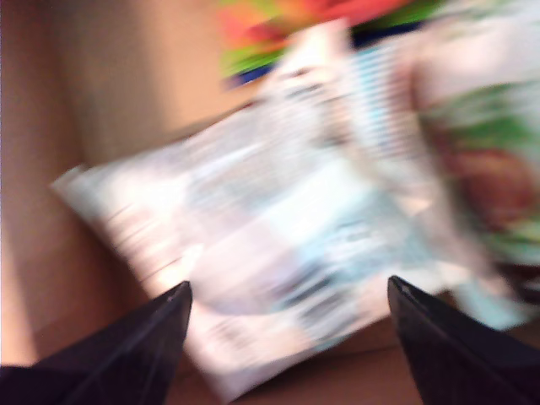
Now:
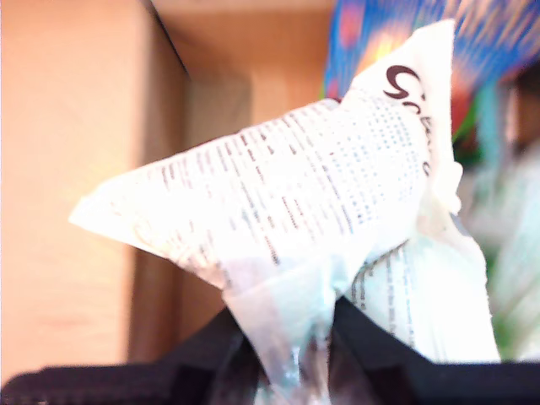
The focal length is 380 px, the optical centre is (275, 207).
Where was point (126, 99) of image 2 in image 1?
out of view
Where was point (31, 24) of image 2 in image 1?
out of view
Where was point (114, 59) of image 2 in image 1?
out of view
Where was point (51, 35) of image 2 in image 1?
out of view
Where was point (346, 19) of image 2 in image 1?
out of view
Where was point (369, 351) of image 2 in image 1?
on the gripper
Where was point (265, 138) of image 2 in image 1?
moved
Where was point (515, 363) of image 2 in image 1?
on the gripper
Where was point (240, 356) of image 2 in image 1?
on the gripper
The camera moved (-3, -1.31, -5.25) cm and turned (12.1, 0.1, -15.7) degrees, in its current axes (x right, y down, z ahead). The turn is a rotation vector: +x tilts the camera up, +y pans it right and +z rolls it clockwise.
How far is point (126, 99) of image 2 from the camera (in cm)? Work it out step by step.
In image 1: out of view, so can't triangulate
Depth ≈ 17.3 cm
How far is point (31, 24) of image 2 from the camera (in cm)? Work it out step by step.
In image 1: out of view, so can't triangulate
Depth ≈ 18.3 cm
